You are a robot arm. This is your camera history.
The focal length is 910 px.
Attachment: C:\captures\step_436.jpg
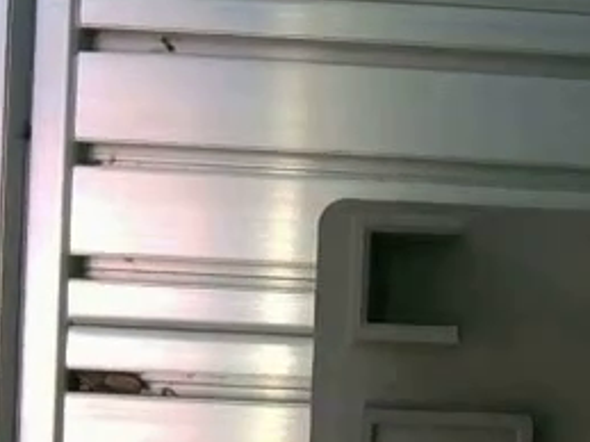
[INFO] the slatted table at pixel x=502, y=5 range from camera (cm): 32
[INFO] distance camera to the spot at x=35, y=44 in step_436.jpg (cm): 34
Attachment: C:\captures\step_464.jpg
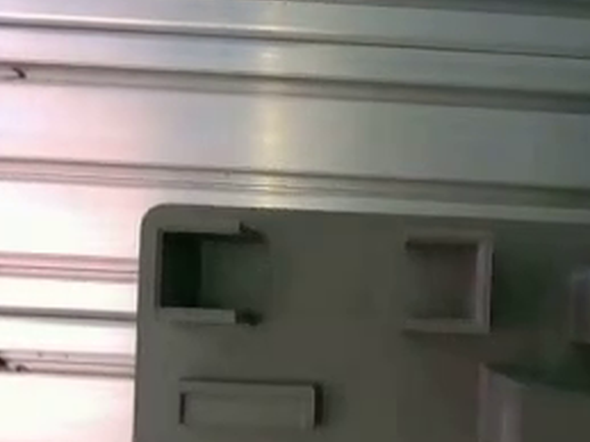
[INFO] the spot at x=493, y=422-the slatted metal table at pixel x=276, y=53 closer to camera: spot at x=493, y=422
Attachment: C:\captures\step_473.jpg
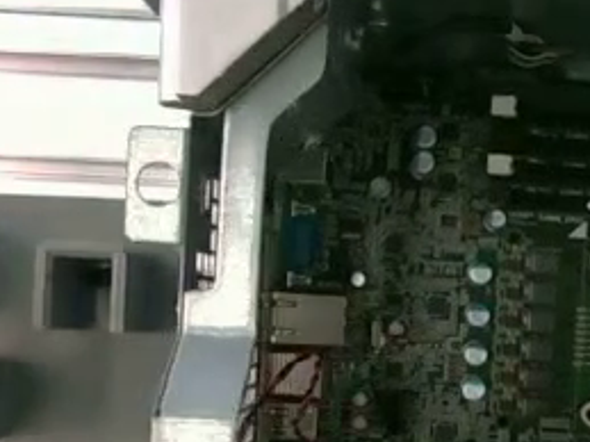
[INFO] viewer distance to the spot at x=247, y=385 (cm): 19
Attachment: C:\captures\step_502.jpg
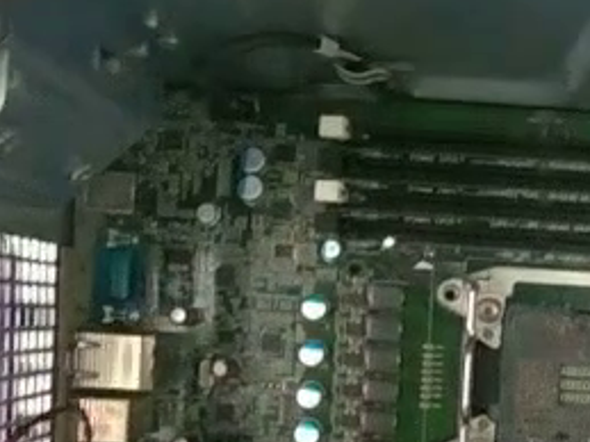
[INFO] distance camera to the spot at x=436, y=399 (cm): 30
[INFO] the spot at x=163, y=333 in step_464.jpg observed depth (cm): 38
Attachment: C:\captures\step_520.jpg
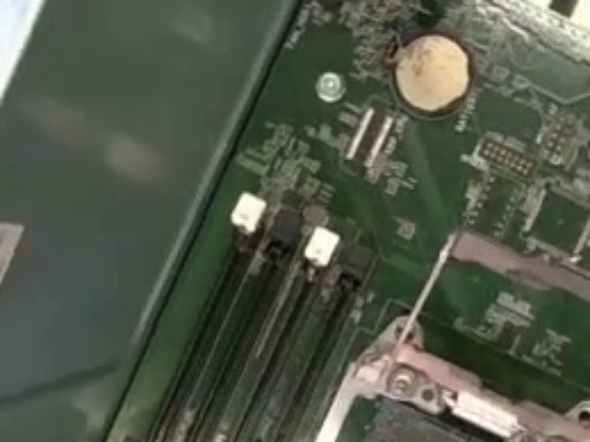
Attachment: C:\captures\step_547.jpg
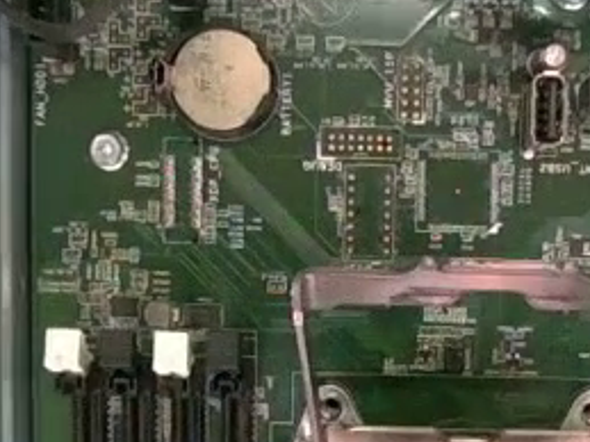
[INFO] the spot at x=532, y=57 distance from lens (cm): 19
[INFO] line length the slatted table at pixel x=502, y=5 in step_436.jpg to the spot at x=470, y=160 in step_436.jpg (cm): 6
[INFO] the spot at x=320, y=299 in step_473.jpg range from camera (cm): 30
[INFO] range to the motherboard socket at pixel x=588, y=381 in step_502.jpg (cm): 29
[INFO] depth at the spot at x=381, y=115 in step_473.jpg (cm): 33
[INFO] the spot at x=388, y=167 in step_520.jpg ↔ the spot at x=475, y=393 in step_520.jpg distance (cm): 7
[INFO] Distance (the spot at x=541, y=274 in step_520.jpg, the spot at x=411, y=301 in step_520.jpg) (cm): 4
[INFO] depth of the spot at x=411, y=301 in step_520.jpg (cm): 25
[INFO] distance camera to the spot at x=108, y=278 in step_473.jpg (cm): 34
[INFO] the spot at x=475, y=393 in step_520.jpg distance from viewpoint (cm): 23
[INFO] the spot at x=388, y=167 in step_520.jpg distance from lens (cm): 25
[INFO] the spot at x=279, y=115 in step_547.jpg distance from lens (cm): 20
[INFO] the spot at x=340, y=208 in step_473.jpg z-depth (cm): 33
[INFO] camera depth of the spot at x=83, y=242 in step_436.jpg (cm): 33
